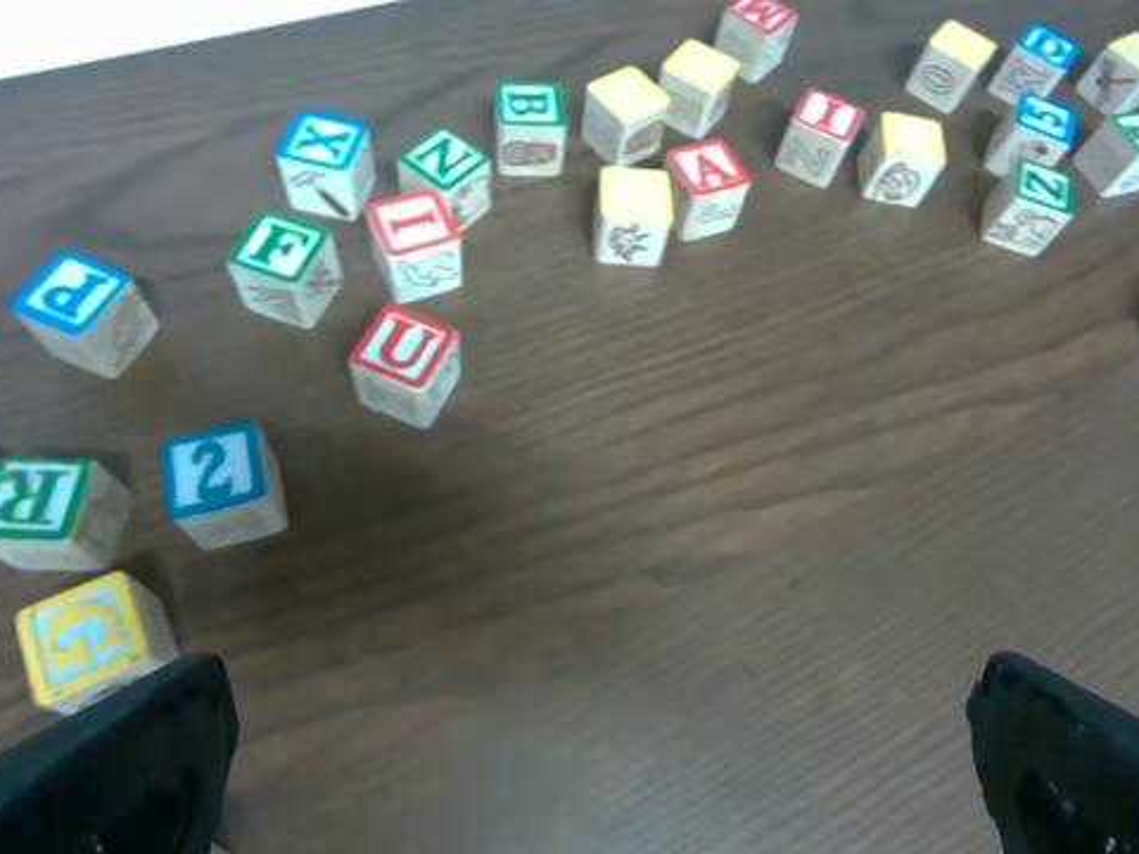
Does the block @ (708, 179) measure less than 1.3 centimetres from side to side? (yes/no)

No.

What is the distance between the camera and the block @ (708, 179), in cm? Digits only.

34.0

